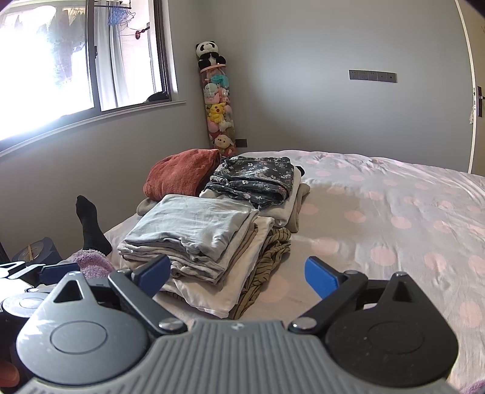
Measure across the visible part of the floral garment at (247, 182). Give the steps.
Real span ≈ 24.3 cm
Edges: (209, 182), (292, 183)
Span in pixels = √((292 − 209)² + (183 − 182)²) = 83 px
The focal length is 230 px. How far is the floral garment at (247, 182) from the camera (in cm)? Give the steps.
Depth = focal length × real span ÷ span in pixels = 230 × 24.3 ÷ 83 = 67.3 cm
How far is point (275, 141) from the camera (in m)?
2.193
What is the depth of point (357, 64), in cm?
149.6
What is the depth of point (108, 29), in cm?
193.1
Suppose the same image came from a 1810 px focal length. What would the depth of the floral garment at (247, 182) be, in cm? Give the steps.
Depth = focal length × real span ÷ span in pixels = 1810 × 24.3 ÷ 83 = 529.9 cm
